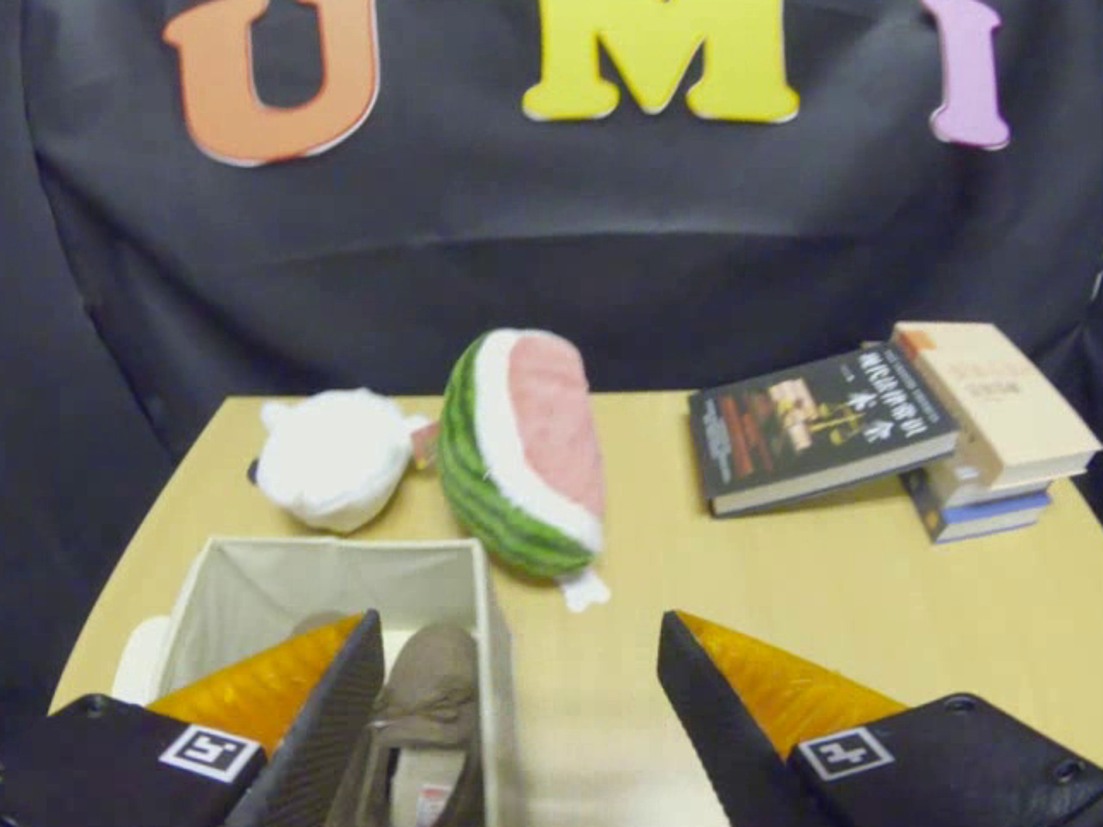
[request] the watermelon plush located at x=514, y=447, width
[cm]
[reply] About 13.6 cm, judging by the image.
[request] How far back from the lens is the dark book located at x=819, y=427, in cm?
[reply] Maybe 50.0 cm.
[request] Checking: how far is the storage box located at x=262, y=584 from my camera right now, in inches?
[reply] It's roughly 13.2 in from the lens.
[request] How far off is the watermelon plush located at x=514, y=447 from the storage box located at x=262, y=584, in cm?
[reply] ~23.3 cm
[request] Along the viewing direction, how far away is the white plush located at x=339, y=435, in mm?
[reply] The depth is 498 mm.
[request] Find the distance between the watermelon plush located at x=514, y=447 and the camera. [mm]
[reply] 439 mm from the camera.
